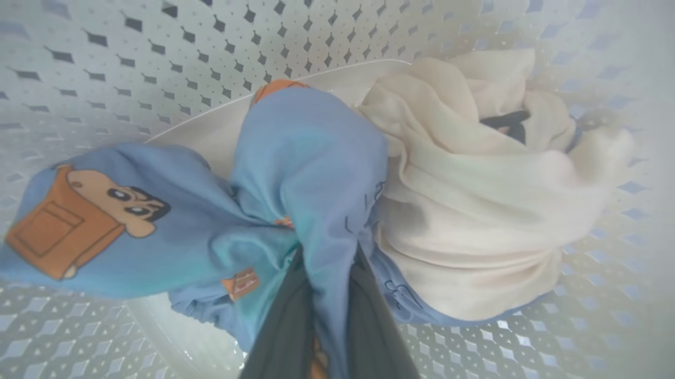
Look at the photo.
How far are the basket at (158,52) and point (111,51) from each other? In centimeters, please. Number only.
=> 1.5
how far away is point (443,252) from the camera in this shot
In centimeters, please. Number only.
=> 10.7
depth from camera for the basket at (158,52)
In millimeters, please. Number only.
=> 93
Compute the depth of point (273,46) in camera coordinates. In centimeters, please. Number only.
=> 11.8
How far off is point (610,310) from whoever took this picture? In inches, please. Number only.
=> 4.6
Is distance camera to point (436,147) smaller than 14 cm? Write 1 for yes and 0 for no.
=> 1
